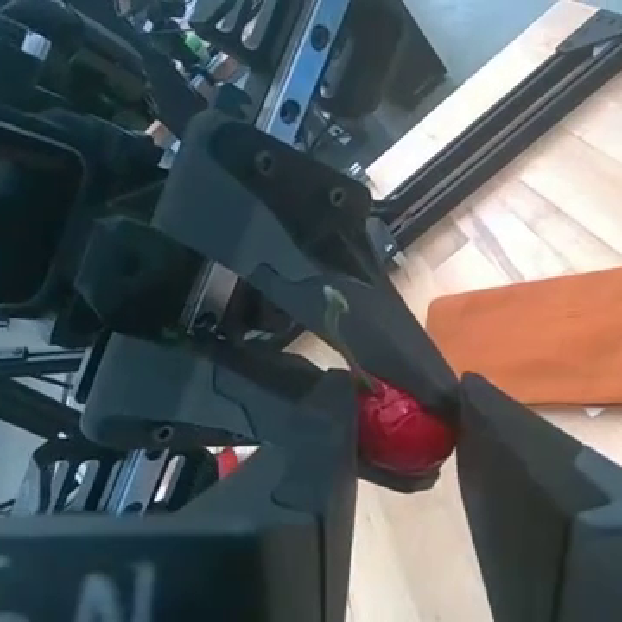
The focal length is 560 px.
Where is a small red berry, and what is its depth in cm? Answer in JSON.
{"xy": [403, 431], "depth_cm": 10.4}
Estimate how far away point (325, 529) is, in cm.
6.4
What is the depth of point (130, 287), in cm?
14.2
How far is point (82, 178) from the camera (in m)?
0.142
